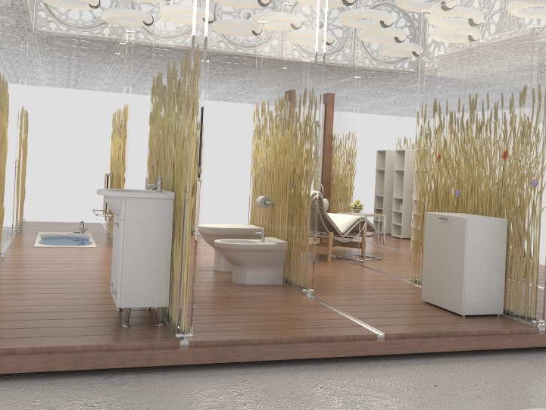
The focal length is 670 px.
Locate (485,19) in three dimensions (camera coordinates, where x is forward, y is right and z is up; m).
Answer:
(5.29, 1.71, 1.50)

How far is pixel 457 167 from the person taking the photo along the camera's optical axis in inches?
222

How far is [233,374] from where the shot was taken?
387 centimetres

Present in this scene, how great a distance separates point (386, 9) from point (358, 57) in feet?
3.21

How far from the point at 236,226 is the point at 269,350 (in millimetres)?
2764

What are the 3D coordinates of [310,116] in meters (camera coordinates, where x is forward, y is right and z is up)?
(5.49, 0.31, 0.73)

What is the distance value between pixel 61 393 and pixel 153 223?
44.9 inches

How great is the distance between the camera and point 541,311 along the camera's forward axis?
471 cm

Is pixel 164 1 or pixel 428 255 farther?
pixel 428 255

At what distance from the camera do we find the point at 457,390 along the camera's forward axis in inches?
147

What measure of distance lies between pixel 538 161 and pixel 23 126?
709 centimetres

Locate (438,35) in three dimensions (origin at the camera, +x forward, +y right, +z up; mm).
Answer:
(5974, 1498, 1539)

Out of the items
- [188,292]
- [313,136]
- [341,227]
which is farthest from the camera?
[341,227]

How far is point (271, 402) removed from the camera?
343cm

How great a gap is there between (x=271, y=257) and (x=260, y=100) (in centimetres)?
182

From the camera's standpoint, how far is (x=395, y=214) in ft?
37.1

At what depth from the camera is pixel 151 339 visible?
155 inches

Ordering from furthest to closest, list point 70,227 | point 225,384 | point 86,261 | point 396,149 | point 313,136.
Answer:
1. point 396,149
2. point 70,227
3. point 86,261
4. point 313,136
5. point 225,384

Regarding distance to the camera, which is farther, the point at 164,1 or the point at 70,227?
the point at 70,227

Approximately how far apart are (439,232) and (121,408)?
2891 millimetres

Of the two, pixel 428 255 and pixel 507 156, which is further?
pixel 428 255

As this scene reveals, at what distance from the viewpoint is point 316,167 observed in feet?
18.1

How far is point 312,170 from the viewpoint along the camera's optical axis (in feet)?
18.2
